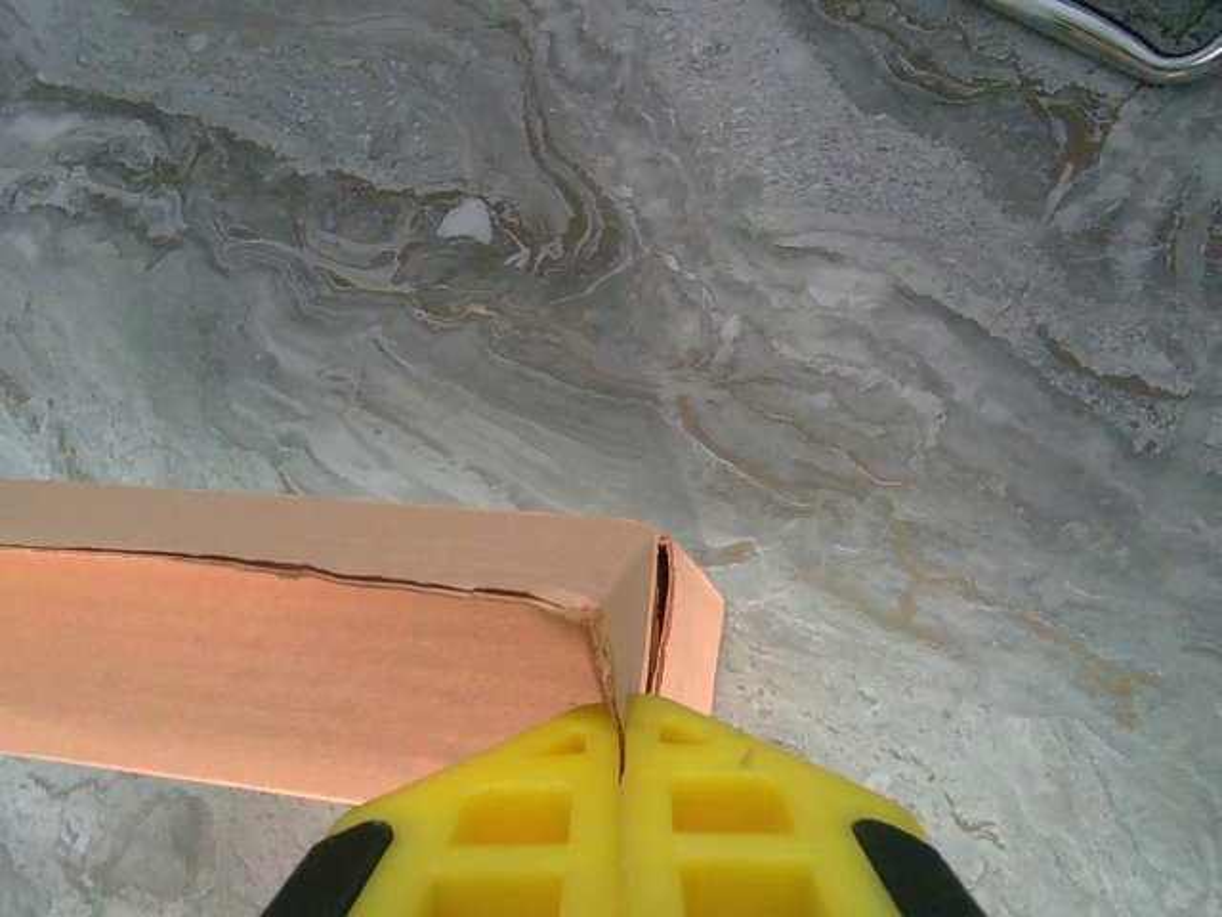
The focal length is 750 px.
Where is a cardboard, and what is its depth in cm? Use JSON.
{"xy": [312, 648], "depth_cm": 10.0}
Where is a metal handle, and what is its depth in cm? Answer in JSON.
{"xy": [1194, 65], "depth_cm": 21.5}
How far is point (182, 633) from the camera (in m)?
0.104
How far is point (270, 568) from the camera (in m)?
0.097
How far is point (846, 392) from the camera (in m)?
0.217
